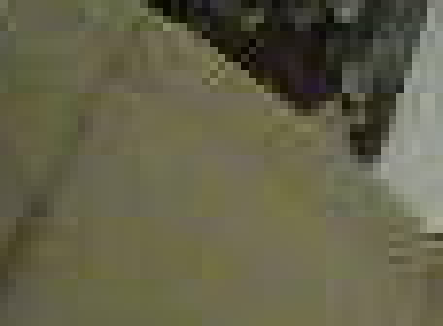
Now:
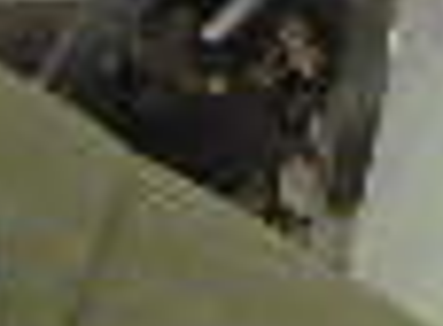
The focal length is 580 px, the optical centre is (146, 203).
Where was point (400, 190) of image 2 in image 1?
[425, 126]
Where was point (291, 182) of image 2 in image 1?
[319, 121]
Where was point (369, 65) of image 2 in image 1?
[409, 16]
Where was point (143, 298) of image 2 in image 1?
[142, 122]
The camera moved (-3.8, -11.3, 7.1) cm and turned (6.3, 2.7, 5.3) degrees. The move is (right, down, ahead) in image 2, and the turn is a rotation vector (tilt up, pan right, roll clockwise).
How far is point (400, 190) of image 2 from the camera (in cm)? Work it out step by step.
Same point in image 1: (425, 126)
Lens distortion: too large to triangulate
Estimated depth ≈ 377.2 cm
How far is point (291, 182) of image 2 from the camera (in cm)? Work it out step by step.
Same point in image 1: (319, 121)
Lens distortion: too large to triangulate
Estimated depth ≈ 498.6 cm
